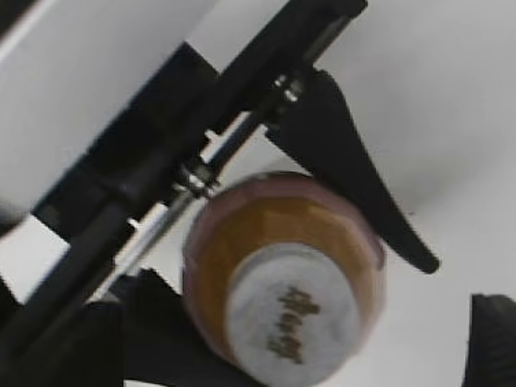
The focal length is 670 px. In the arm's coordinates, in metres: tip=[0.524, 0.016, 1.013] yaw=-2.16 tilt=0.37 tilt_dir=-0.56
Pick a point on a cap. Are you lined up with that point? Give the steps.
Cap: at (288, 316)
Going straight down, the gripper lands at: (297, 321)
Error right in the image: about -0.001 m
Error up in the image: about 0.002 m
Image right, in the arm's axes = (cos(yaw), sin(yaw)) = (cos(-2.16), sin(-2.16)) = (-0.556, -0.831)
Image up, in the arm's axes = (-sin(yaw), cos(yaw)) = (0.831, -0.556)
Move = error right * image right + error up * image up = -0.001 * (-0.556, -0.831) + 0.002 * (0.831, -0.556) = (0.002, 0.000) m
Target = tip + move = (0.524, 0.016) + (0.002, 0.000) = (0.526, 0.016) m
Length of the move = sqrt(0.002^2 + 0.000^2) = 0.002 m
Lined up (within 0.02 m)? 0.002 < 0.02, so yes
